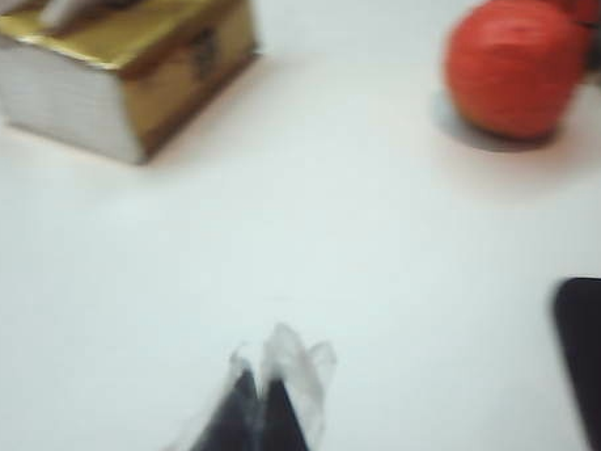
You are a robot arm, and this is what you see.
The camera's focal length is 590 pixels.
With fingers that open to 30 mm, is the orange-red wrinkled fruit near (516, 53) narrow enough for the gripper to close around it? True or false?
False
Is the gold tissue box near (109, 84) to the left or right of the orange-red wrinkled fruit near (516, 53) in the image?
Left
